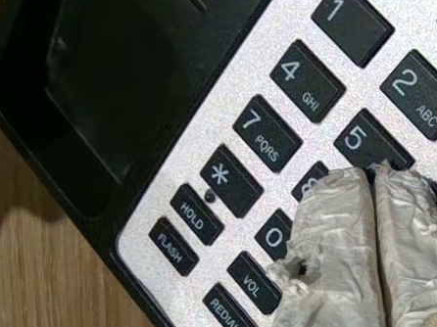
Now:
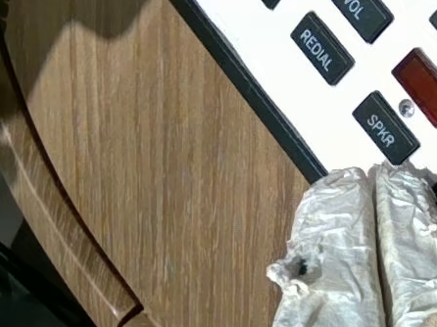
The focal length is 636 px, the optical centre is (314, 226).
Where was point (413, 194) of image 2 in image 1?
on the gripper
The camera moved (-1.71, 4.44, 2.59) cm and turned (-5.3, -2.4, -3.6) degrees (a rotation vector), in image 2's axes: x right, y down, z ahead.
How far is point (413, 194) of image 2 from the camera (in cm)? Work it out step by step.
Match in image 1: it moves with the camera, so can't triangulate
Depth ≈ 11.4 cm
